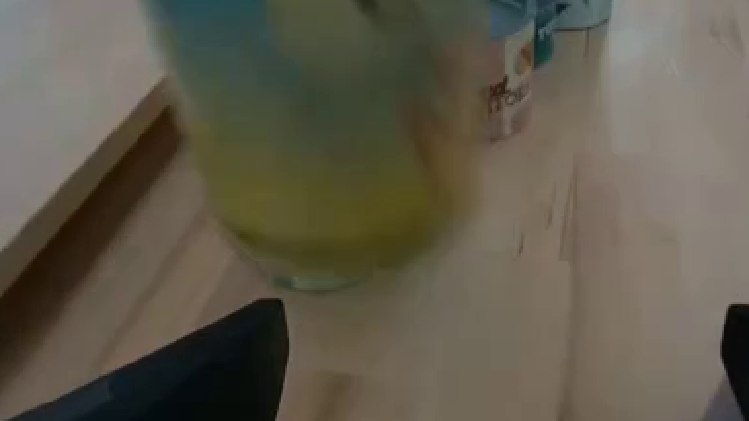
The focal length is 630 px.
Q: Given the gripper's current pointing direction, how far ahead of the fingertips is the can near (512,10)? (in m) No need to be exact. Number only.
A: 0.22
